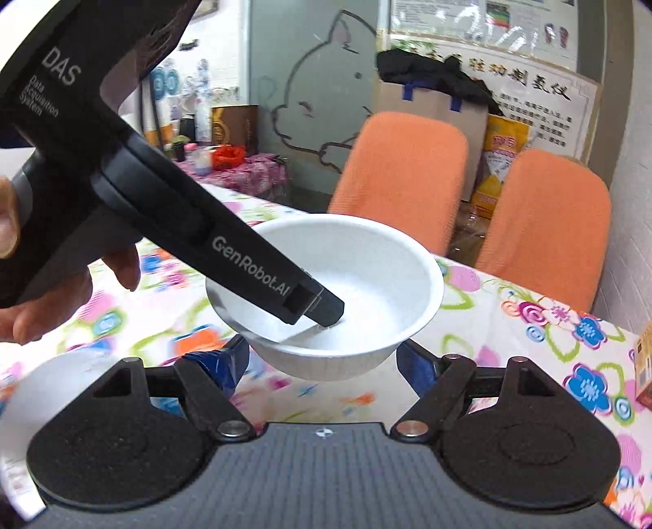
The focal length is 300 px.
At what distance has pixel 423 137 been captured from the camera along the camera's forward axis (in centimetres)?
75.4

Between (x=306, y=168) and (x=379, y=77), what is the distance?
73.1cm

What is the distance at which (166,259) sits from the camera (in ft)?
1.301

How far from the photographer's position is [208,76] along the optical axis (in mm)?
1645

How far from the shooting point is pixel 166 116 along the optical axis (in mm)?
2054

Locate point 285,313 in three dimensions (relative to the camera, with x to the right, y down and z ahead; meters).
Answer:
(-0.016, 0.018, 0.118)

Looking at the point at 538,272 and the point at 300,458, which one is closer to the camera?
the point at 300,458

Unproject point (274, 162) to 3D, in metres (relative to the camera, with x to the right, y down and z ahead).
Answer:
(-0.274, -0.551, 1.518)

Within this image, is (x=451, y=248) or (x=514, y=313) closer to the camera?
(x=514, y=313)

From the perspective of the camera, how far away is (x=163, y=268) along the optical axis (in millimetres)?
379

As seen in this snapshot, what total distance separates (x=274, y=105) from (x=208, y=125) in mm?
637

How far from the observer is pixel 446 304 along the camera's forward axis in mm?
347

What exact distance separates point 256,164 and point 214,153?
9.38 inches

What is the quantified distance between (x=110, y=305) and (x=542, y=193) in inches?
37.09

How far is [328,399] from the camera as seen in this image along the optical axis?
0.803 feet

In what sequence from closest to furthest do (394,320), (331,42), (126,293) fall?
(394,320) < (126,293) < (331,42)

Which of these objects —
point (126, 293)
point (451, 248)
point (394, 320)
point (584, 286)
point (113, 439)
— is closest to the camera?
point (113, 439)

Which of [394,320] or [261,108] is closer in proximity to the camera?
[394,320]

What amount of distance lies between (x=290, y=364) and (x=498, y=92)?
126.7 centimetres

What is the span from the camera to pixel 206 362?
96 mm

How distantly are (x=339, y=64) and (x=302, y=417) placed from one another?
147.3cm

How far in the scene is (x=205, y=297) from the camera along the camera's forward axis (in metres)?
0.339

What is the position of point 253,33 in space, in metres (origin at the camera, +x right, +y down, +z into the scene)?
(-0.418, -1.331, 1.319)
